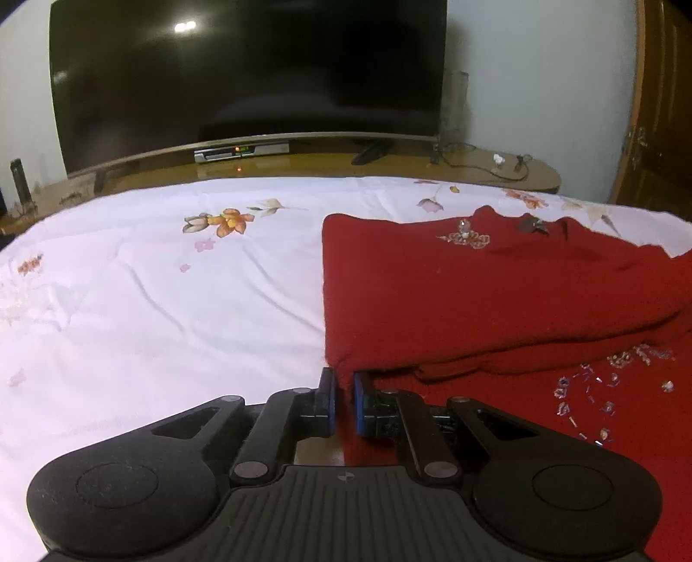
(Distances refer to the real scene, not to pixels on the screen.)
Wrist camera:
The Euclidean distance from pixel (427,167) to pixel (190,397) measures 0.759 m.
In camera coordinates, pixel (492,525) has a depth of 0.042 m.
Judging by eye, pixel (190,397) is 0.152 m from the camera.
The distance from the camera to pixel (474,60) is 0.815 m.
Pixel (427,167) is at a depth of 0.749 m.
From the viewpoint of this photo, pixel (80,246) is 0.252 m away.
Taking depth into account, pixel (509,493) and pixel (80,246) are 0.389 m apart.
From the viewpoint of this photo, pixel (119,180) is 0.767 m away.
